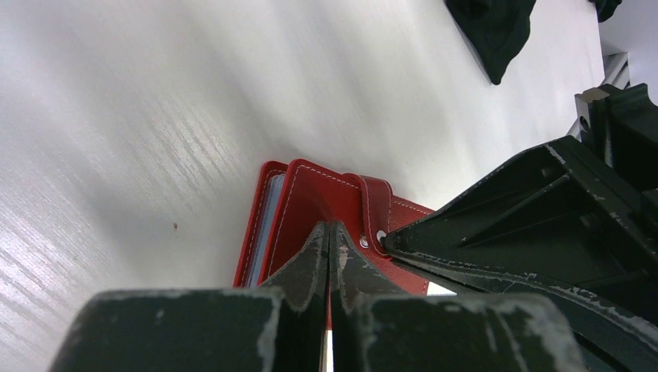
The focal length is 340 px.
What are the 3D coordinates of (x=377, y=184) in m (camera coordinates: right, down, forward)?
(0.021, -0.001, 0.166)

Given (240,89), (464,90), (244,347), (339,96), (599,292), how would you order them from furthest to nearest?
(464,90)
(339,96)
(240,89)
(599,292)
(244,347)

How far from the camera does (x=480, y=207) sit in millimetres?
141

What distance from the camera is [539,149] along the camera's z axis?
5.05 inches

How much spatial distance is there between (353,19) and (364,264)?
0.14 meters

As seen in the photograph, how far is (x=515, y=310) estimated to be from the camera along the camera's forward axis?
32mm

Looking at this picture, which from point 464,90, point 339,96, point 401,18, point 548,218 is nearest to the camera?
point 548,218

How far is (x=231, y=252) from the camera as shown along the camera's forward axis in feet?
0.48

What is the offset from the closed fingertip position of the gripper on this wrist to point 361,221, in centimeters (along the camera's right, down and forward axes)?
(1.5, -0.2, 1.3)

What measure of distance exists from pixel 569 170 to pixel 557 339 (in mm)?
103

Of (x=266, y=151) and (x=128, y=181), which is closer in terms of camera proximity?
(x=128, y=181)

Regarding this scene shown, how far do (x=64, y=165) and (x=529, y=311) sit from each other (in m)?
0.14

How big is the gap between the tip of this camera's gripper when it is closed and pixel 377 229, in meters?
0.03

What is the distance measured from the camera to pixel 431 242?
141mm

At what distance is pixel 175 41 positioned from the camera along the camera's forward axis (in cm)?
12.7

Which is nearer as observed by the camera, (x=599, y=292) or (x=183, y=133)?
(x=599, y=292)

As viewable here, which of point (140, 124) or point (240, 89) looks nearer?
point (140, 124)

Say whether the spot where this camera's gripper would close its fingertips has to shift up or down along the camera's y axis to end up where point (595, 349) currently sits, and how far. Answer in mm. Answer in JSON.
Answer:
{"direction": "down", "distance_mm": 26}

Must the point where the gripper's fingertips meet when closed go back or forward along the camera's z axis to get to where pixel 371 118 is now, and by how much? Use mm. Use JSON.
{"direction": "forward", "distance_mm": 39}

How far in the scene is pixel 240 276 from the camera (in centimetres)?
14.6

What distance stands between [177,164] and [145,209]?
0.02 metres

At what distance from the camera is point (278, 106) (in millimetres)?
155

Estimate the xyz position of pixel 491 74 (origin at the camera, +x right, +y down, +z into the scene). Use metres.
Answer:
(0.119, -0.085, 0.251)

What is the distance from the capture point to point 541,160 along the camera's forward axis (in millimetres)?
129

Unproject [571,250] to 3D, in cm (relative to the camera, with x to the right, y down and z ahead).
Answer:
(7.6, 2.1, 10.7)

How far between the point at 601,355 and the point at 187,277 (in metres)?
0.14

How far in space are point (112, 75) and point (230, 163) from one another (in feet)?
0.17
